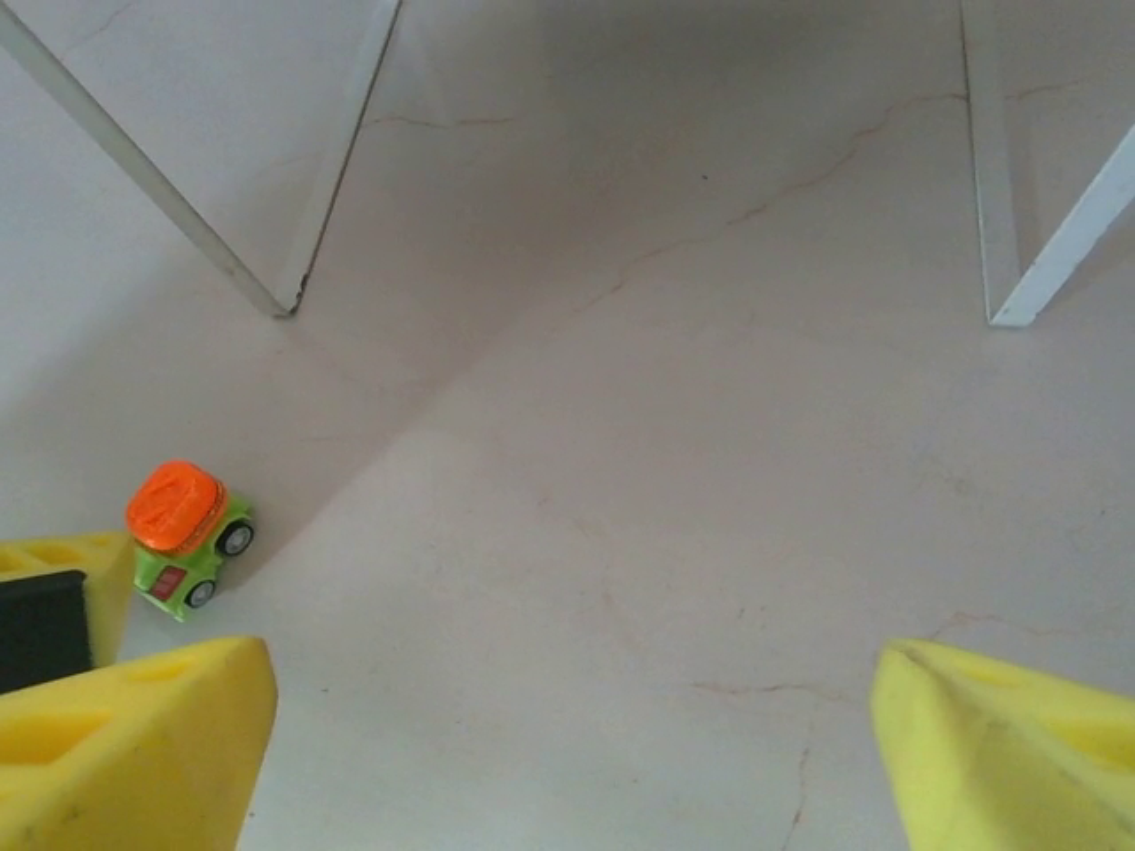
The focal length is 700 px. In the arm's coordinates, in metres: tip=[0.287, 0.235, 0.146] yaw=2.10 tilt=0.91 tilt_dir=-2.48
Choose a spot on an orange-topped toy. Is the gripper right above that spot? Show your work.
Orange-topped toy: at (187, 522)
Going straight down, the gripper lands at: (642, 713)
Offset right in the image ≈ -0.146 m
Offset up in the image ≈ 0.058 m
Image right, in the arm's axes = (cos(yaw), sin(yaw)) = (cos(2.10), sin(2.10)) = (-0.505, 0.863)
Image up, in the arm's axes = (-sin(yaw), cos(yaw)) = (-0.863, -0.505)
Move = offset right * image right + offset up * image up = -0.146 * (-0.505, 0.863) + 0.058 * (-0.863, -0.505) = (0.024, -0.155) m
Target = tip + move = (0.287, 0.235) + (0.024, -0.155) = (0.311, 0.080) m
Distance to move = sqrt(0.024^2 + (-0.155)^2) = 0.157 m
Lined up (within 0.02 m)? 0.157 >= 0.02, so no
